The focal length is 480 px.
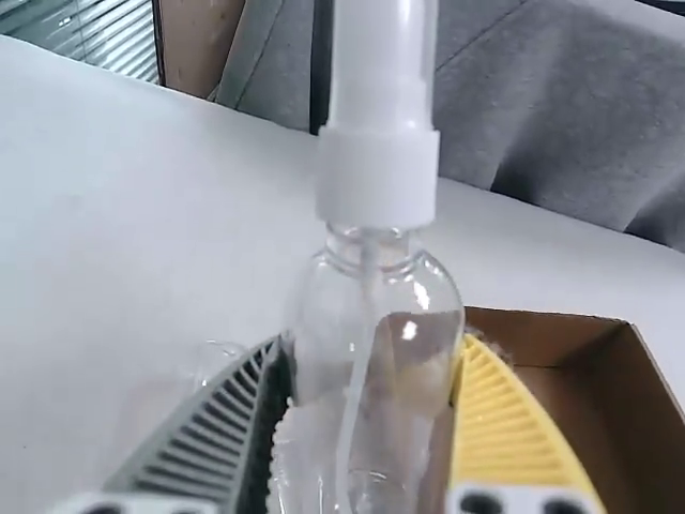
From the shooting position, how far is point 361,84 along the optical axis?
85 mm

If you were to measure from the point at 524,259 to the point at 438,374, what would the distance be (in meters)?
0.303

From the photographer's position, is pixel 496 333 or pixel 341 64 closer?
pixel 341 64

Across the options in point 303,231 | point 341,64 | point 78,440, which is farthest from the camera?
point 303,231

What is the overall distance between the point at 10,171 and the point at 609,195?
49.0cm

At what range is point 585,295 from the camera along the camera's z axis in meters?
0.370

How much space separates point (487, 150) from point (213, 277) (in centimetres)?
27.9

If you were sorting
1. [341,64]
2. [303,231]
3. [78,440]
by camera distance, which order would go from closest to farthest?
1. [341,64]
2. [78,440]
3. [303,231]

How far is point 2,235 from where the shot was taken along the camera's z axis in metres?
0.299

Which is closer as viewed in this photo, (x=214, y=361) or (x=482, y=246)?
(x=214, y=361)

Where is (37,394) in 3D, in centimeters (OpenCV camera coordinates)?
(-15.2, 6.7, 24.1)

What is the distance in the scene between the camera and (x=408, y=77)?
0.282 feet

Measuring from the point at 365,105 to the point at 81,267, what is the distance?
10.50 inches

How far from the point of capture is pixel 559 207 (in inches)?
18.02

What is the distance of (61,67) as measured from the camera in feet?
1.408

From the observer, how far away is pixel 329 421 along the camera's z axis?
10.9 cm

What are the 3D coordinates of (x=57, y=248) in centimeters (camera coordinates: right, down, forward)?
(-17.7, -0.7, 30.0)

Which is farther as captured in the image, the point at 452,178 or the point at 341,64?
the point at 452,178

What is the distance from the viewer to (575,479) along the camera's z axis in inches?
3.16

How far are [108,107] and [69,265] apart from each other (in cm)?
17.2

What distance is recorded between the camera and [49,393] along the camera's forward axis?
24.3 centimetres

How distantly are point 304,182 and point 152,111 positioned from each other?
146mm

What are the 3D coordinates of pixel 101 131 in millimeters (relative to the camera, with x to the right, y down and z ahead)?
(-191, -101, 382)
